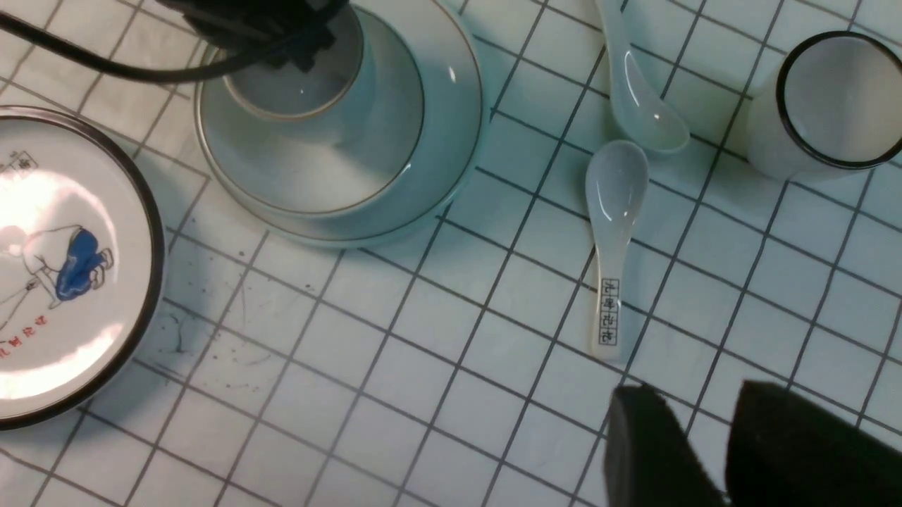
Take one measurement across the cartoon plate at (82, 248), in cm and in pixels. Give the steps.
Real size ≈ 16.6 cm
Edge pixels: (82, 122), (82, 401)
Apparent size = 401 - 122 = 279 px
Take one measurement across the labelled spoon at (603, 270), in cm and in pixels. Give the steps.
Real size ≈ 13.3 cm
Edge pixels: (592, 353), (622, 141)
Apparent size = sqrt((622 - 592)^2 + (353 - 141)^2) = 214 px
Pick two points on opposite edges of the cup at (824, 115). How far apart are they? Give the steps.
Real size ≈ 7.9 cm
Edge pixels: (824, 33), (824, 179)
Apparent size = 179 - 33 = 146 px
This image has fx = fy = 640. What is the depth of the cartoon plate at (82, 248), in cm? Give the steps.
Depth = focal length * real size / apparent size = 640 * 16.6 / 279 = 38.1 cm
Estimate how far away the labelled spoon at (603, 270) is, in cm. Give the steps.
Depth = focal length * real size / apparent size = 640 * 13.3 / 214 = 39.8 cm
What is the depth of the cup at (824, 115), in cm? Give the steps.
Depth = focal length * real size / apparent size = 640 * 7.9 / 146 = 34.6 cm
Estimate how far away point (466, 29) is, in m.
0.41
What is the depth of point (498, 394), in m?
0.39
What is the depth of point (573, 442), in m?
0.39
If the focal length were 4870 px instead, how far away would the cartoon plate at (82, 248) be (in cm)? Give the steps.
Depth = focal length * real size / apparent size = 4870 * 16.6 / 279 = 289.8 cm
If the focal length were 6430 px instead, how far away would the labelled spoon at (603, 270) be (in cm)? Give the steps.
Depth = focal length * real size / apparent size = 6430 * 13.3 / 214 = 399.6 cm
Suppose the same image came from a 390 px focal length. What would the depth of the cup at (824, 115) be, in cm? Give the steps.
Depth = focal length * real size / apparent size = 390 * 7.9 / 146 = 21.1 cm
